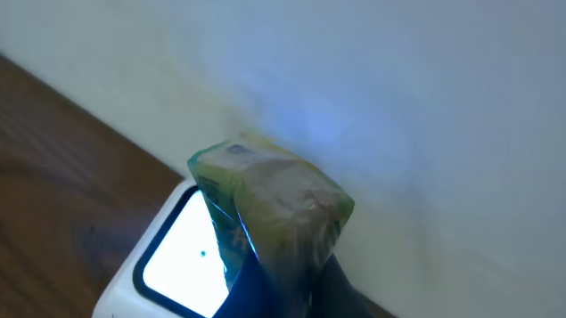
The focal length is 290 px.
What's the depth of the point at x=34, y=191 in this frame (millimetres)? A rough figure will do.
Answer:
approx. 246 mm
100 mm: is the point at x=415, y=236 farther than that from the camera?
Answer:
yes
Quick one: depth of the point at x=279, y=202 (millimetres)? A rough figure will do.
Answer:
approx. 73 mm
